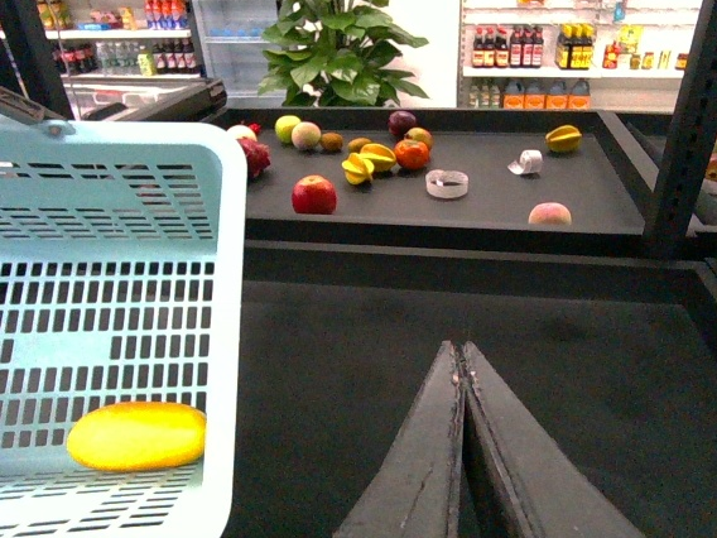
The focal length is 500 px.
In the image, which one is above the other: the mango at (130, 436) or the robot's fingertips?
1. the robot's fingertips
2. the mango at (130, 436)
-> 1
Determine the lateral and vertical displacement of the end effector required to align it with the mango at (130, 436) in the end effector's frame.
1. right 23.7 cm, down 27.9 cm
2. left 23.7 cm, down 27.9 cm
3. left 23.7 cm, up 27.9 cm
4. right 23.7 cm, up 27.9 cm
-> 2
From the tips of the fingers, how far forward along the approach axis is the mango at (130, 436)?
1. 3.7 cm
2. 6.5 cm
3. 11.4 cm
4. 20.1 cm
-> 4
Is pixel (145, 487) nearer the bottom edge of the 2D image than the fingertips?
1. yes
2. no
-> 1
